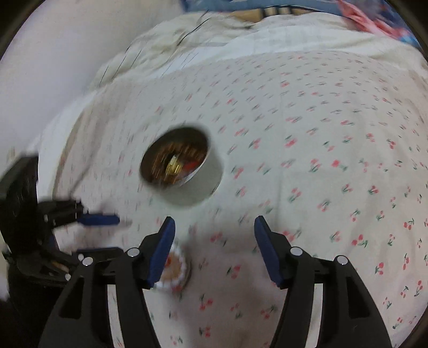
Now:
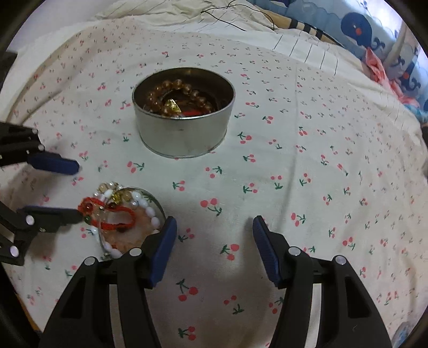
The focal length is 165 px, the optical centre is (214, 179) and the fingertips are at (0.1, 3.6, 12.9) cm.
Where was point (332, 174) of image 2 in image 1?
[327, 176]
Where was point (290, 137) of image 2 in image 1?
[278, 155]
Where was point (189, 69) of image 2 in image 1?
[174, 131]
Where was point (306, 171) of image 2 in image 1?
[295, 186]
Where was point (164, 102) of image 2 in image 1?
[165, 167]
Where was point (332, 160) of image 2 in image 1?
[325, 160]
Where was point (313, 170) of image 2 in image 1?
[303, 182]
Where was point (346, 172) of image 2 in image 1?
[344, 167]
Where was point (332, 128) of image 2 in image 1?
[325, 119]
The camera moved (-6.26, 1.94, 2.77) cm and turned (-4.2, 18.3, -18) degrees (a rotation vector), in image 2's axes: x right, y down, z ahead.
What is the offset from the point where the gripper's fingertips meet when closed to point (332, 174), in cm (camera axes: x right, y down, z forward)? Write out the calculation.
In image 1: (327, 176)
Lens distortion: too large to triangulate
Estimated depth ~ 14.4 cm
Right of the camera ~ 12.7 cm
Down from the camera ~ -0.6 cm
Offset = (right, down, depth) - fingertips = (12.7, -0.6, 14.4) - (0.1, 3.6, 12.9) = (12.6, -4.2, 1.5) cm
Would the fingertips close on that exact spot? no
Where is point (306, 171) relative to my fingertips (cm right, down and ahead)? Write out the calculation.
In image 1: (295, 186)
Lens distortion: large, but it has little effect on this depth
With the camera's turn undone = (295, 186) rotated by (4.2, -18.3, 18) degrees = (234, 188)
Shift in x = 234 - 306 = -72 px
Pixels from centre = 234 - 214 = 20 px
Depth = (focal length * move right - pixels from centre * move ahead) / shift = (165 * (-6.26) - 20 * 2.77) / (-72) = (-1032.9 - 55.4) / (-72) = -1088.3 / (-72) = 15.1 cm
Right of the camera ~ 9.4 cm
Down from the camera ~ -0.8 cm
Offset = (right, down, depth) - fingertips = (9.4, -0.8, 15.1) - (0.1, 3.6, 12.9) = (9.3, -4.4, 2.2) cm
Would the fingertips close on that exact spot? no
